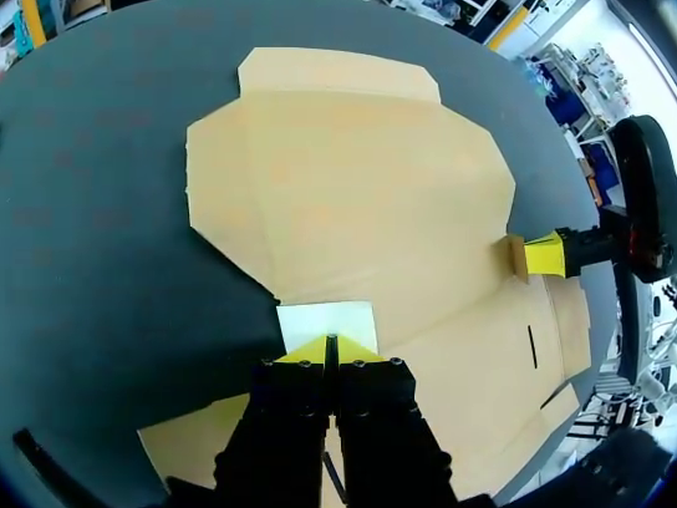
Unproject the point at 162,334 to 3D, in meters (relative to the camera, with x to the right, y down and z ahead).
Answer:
(-0.084, 0.040, 0.101)

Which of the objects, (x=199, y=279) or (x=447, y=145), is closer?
(x=199, y=279)

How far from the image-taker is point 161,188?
117mm

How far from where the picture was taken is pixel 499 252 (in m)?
0.181

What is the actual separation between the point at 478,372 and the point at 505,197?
0.486ft

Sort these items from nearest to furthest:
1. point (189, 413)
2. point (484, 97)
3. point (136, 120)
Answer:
point (189, 413), point (136, 120), point (484, 97)

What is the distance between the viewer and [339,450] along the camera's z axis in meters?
0.112

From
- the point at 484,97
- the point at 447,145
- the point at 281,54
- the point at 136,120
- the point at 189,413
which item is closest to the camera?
the point at 189,413

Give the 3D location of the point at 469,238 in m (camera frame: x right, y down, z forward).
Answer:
(0.094, -0.010, 0.172)

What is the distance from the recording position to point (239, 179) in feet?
0.411

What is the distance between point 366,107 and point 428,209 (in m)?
0.089

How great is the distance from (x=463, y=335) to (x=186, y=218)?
0.179 m

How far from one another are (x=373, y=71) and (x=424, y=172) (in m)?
0.100

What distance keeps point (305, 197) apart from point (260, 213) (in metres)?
0.026

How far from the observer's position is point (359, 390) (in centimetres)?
7.3

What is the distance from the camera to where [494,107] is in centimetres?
26.2

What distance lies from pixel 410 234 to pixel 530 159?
0.828ft

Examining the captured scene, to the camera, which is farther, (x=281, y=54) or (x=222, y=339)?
(x=281, y=54)

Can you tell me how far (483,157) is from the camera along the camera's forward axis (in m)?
0.201

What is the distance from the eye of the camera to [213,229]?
108 mm

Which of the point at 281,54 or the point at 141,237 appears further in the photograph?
the point at 281,54

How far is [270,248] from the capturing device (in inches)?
4.91

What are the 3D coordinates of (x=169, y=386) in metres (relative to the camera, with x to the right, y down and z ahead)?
(-0.080, 0.065, 0.096)
